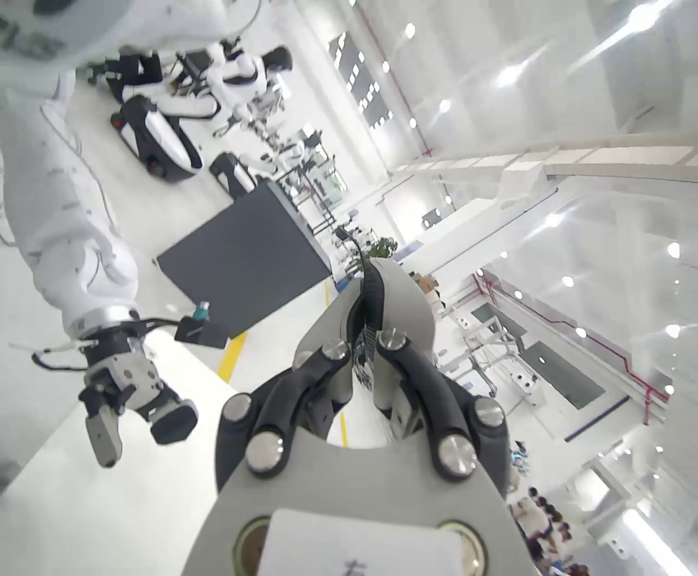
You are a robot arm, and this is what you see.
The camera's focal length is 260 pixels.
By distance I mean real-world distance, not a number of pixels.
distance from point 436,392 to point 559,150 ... 486cm
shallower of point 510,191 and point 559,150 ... point 559,150
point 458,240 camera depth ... 528cm
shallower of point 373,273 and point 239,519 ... point 239,519
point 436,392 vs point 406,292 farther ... point 406,292
